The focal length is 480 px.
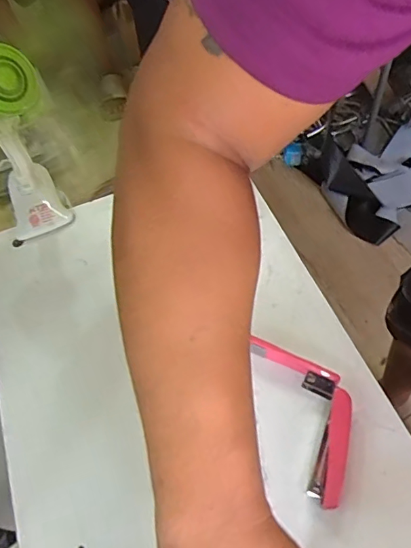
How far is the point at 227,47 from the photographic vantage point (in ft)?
0.79

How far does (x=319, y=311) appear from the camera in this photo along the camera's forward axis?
0.59 m

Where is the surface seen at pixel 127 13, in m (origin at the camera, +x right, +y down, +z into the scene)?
(-0.306, -1.020, 1.826)

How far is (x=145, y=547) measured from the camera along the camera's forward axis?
480mm

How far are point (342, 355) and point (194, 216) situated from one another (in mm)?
348

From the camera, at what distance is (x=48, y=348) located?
588mm

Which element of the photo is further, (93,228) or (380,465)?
(93,228)

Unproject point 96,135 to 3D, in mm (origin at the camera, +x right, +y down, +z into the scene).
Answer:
(-392, -499, 1715)

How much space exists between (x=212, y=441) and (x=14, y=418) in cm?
35.4

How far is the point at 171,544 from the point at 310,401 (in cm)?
29.4

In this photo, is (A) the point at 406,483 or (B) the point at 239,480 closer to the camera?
(B) the point at 239,480

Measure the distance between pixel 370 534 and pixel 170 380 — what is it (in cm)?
31.9

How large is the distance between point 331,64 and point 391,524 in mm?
428

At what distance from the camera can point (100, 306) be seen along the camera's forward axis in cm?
61.2

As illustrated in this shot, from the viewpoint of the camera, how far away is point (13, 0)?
1688 millimetres

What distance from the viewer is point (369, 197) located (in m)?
1.58

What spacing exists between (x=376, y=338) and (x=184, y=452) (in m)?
1.22

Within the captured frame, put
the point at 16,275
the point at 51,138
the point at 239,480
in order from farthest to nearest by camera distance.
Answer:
1. the point at 51,138
2. the point at 16,275
3. the point at 239,480

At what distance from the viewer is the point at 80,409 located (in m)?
0.55

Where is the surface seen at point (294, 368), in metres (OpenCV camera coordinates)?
(0.098, 0.104, 0.540)

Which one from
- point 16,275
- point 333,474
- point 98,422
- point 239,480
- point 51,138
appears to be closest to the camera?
point 239,480

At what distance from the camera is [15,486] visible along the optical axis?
0.50 m
